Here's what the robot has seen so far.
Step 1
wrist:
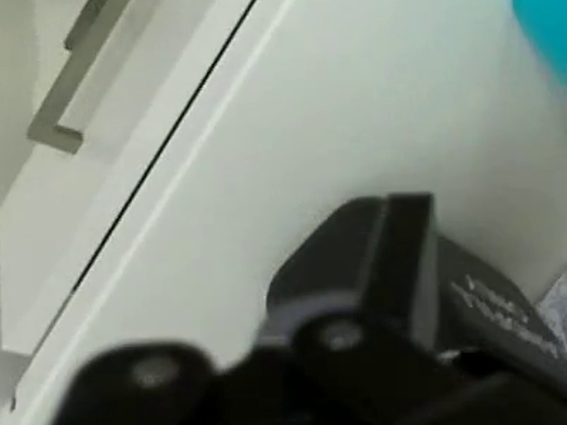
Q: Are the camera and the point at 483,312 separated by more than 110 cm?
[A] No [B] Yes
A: [A]
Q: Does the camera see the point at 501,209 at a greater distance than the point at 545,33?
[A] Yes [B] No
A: [A]
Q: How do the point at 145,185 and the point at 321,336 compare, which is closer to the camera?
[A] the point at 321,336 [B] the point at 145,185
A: [A]
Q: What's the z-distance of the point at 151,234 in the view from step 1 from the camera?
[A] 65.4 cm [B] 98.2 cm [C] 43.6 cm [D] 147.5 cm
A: [A]
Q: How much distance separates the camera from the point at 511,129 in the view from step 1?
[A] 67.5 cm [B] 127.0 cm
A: [A]
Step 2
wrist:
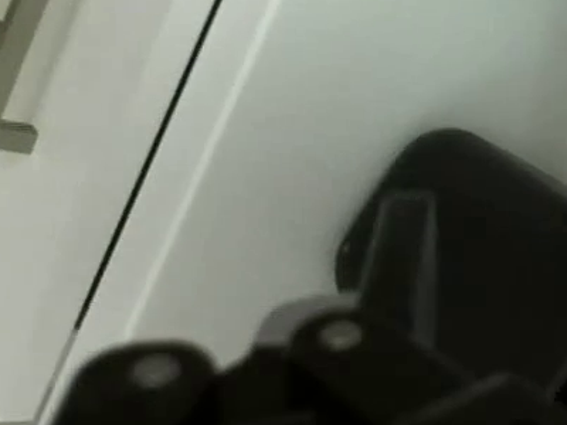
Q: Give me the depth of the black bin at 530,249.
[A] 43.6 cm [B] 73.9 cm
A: [A]
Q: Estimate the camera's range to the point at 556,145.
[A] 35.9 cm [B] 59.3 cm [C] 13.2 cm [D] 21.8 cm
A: [B]
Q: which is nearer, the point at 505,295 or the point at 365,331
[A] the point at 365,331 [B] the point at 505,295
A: [A]
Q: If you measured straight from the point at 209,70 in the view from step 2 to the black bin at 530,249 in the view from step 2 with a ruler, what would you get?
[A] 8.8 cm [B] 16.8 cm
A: [B]
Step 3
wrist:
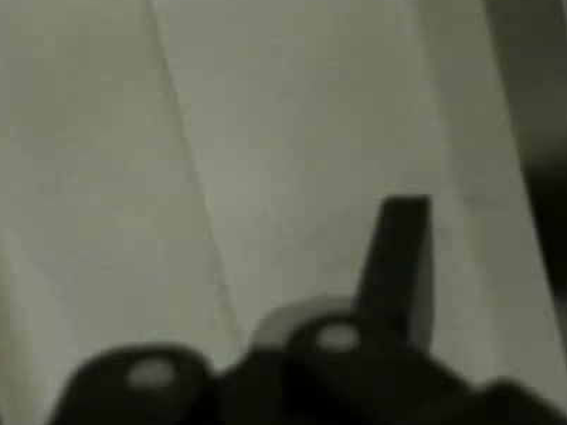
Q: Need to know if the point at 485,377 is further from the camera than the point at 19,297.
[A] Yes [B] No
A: [B]
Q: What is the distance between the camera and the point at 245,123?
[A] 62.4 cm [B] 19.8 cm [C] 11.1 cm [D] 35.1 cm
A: [B]
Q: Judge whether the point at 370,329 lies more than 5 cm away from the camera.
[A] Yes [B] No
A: [A]
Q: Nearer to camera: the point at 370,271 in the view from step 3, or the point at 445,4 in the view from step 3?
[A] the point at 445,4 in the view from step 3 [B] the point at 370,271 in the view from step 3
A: [B]
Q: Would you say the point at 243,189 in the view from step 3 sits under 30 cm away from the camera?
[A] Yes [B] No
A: [A]
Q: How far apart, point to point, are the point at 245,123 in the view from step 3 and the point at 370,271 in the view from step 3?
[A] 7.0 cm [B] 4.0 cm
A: [A]
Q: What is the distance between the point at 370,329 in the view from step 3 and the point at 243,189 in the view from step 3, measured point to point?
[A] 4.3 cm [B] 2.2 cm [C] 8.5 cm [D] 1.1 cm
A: [C]
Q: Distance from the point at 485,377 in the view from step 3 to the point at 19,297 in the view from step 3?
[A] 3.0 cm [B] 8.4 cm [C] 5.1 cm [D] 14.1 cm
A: [D]
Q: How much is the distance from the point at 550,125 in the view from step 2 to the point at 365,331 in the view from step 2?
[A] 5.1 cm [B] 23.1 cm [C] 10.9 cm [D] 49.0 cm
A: [D]
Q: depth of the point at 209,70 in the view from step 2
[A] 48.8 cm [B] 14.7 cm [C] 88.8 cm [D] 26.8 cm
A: [A]
